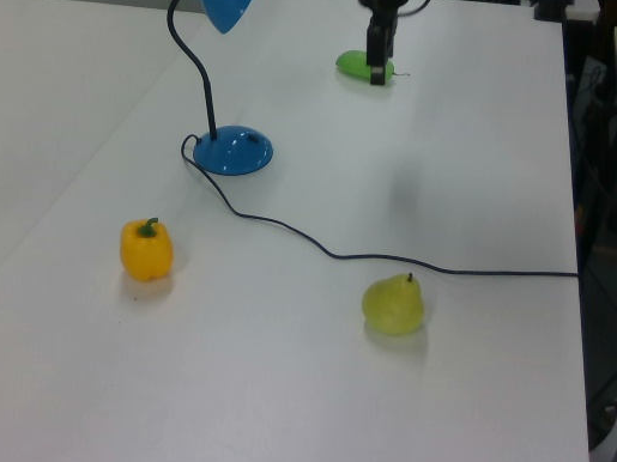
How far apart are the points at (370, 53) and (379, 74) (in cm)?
4.9
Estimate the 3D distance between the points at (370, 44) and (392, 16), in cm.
8.0
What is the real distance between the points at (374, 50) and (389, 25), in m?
0.053
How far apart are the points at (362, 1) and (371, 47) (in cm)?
6.8
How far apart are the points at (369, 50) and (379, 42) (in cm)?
1.9
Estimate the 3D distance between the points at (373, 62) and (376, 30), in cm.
5.0
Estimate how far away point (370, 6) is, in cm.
104.2
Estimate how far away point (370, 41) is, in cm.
103.8
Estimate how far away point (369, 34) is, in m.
1.032
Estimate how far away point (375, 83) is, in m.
1.097
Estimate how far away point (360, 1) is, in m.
1.057
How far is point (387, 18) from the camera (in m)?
1.047
